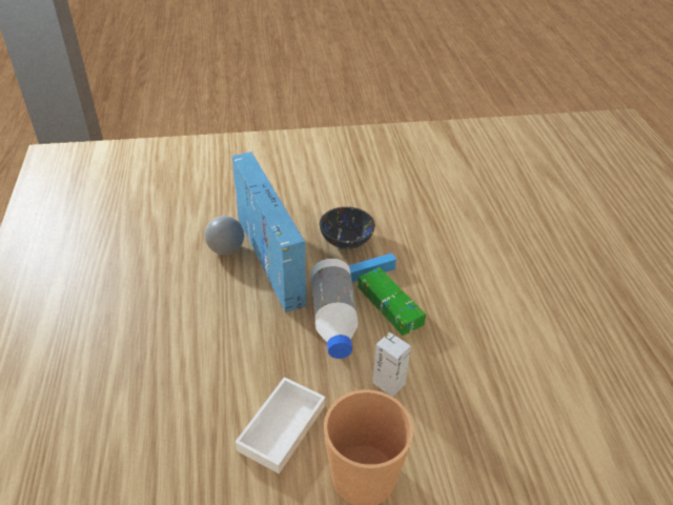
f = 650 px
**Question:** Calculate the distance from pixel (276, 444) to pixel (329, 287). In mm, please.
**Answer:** 210 mm.

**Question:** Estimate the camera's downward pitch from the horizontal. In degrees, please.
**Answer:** 42°.

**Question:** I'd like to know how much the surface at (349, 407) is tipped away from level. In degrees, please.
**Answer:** 85°.

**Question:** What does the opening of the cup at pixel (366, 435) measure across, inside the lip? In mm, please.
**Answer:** 81 mm.

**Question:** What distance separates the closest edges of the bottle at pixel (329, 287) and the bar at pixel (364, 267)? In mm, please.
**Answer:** 5 mm.

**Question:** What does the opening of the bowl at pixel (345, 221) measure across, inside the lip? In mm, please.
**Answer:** 76 mm.

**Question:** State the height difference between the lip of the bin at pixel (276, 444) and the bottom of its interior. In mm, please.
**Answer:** 15 mm.

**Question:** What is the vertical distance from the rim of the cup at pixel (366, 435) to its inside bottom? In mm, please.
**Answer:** 86 mm.

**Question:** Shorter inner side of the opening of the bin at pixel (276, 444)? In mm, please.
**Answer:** 50 mm.

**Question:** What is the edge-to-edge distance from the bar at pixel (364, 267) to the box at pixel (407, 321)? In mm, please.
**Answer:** 7 mm.

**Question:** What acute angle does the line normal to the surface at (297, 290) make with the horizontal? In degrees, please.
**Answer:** 0°.

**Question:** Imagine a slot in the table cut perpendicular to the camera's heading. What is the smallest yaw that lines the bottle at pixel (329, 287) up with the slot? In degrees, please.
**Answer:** 85°.

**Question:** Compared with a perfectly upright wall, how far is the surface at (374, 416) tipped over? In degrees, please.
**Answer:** 6°.

